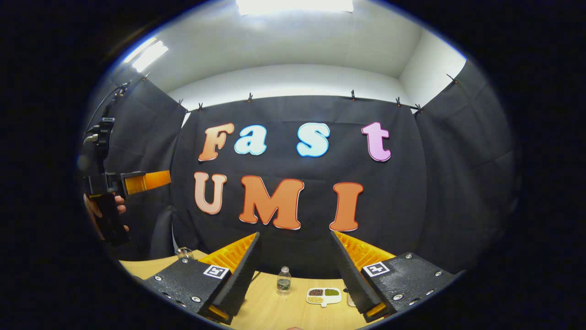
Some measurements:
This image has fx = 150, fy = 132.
Guess how far pixel (401, 137) is from the lens. (in millimetres)
=> 628 millimetres.
Guess how far pixel (229, 92) is from the lens. (in millimetres)
=> 1451 millimetres.
Guess how far pixel (375, 208) is from the lens. (in millimetres)
=> 595 millimetres.
Guess how far pixel (261, 136) is from the lens. (in millimetres)
=> 730 millimetres.
Guess how far pixel (300, 143) is from the lens. (in millimetres)
=> 684 millimetres.
Guess how far pixel (276, 234) is from the lens. (in millimetres)
=> 652 millimetres.
Find the depth of pixel (278, 176). (in millimetres)
=> 665 millimetres.
Tell me the distance between pixel (229, 92) and pixel (278, 176). (in millimetres)
=> 1538 millimetres.
